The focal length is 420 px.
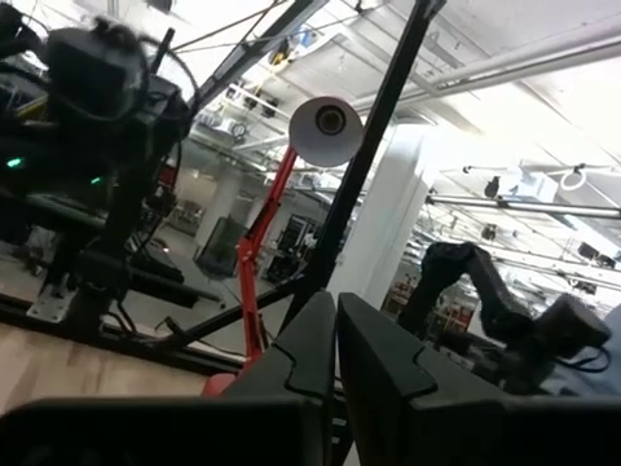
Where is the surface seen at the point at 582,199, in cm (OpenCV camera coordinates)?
(295.1, -35.6, 459.8)

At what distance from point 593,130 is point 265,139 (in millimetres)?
3679

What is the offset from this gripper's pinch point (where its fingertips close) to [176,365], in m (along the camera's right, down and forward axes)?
(-0.306, 0.276, 0.811)

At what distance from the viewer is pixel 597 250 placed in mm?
5265

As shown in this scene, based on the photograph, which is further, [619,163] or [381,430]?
[619,163]

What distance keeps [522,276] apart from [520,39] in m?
3.381

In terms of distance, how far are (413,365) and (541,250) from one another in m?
6.219

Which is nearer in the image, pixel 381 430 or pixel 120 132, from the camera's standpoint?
pixel 381 430

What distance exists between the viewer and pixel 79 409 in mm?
34

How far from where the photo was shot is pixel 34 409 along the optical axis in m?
0.033

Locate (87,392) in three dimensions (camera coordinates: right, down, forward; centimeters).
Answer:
(-36.5, 26.1, 66.6)

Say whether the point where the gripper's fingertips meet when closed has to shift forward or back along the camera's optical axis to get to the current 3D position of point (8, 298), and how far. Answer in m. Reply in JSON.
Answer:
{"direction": "forward", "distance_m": 0.782}

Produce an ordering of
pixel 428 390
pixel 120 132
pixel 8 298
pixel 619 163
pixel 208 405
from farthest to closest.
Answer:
pixel 619 163 > pixel 8 298 > pixel 120 132 > pixel 428 390 > pixel 208 405

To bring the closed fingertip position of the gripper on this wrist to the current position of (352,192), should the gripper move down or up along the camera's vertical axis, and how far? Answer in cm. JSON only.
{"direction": "up", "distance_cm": 10.8}

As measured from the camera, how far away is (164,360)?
91.2 centimetres

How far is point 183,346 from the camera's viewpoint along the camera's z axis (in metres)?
0.946

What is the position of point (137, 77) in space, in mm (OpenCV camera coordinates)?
(-133, -120, 319)

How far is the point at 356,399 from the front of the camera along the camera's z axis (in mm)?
85

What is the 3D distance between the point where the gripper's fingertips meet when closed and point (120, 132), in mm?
292

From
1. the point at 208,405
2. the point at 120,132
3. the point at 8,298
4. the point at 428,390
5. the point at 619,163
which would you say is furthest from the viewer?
the point at 619,163

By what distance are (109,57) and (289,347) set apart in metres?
0.300

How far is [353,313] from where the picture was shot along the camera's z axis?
91 millimetres

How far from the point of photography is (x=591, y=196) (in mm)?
4569

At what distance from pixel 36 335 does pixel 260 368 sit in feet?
3.012

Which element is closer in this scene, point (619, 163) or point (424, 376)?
point (424, 376)

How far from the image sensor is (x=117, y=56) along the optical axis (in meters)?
0.300

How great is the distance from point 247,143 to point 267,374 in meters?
5.818
